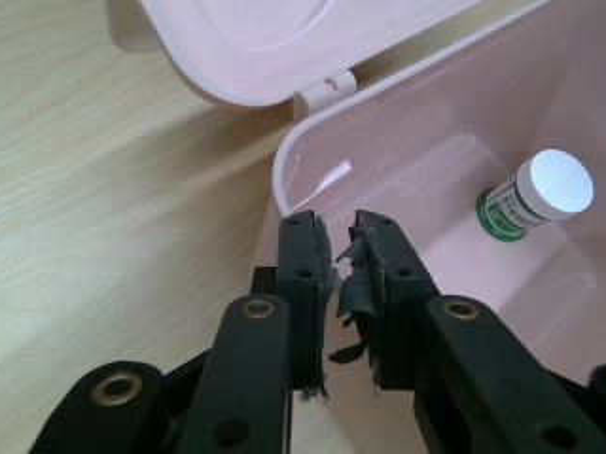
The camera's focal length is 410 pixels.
the small bottle seen at (548, 193) / the lid seen at (307, 46) distance = 15.8cm
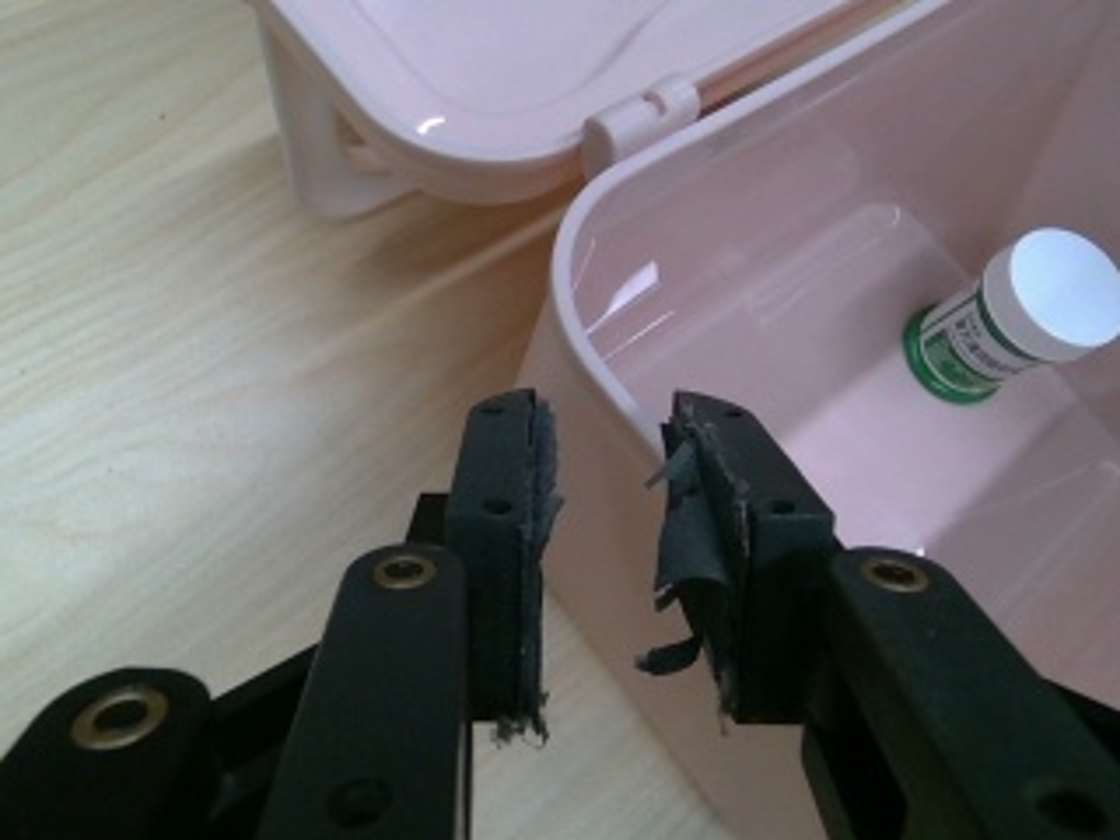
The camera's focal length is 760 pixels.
the lid seen at (467, 82) / the small bottle seen at (1044, 309) distance = 18.2cm
